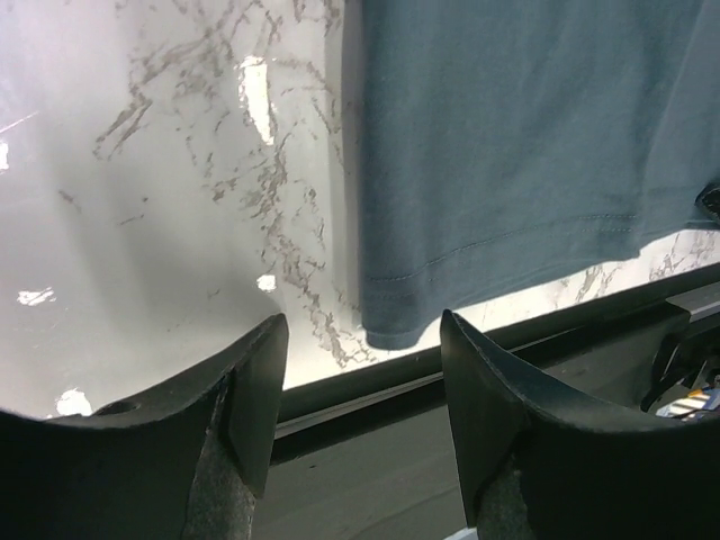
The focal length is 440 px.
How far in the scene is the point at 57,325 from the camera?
0.386 feet

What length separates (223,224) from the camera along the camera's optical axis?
0.417 feet

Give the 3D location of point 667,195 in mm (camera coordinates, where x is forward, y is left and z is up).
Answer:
(232, -160, 41)

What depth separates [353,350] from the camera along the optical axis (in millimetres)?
174

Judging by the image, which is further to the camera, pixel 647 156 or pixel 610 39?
pixel 647 156

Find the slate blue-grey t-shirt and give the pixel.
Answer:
(529, 135)

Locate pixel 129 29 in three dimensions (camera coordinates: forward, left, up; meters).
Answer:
(0.098, 0.053, 0.055)

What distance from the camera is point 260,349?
0.369ft

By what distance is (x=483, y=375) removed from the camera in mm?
94

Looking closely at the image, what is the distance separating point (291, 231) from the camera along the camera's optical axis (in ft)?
0.455

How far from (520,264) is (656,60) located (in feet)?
0.329

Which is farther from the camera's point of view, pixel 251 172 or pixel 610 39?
pixel 610 39

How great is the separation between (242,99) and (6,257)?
69 millimetres

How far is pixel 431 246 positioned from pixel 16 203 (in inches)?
4.79

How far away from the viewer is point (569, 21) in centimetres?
15.3

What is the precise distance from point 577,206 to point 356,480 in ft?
0.533

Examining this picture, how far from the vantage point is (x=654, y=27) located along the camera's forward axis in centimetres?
17.2

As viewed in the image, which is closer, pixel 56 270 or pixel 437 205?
pixel 56 270
